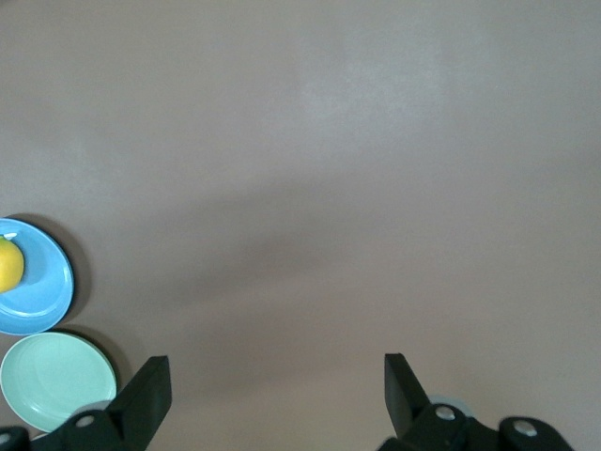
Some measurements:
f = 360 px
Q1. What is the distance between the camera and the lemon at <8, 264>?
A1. Around 55 cm

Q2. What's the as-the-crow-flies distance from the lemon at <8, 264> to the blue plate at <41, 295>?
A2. Around 8 cm

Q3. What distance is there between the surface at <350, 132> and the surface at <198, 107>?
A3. Around 23 cm

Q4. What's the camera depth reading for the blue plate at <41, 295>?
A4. Around 60 cm

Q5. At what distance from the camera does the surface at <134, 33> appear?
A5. Around 51 cm

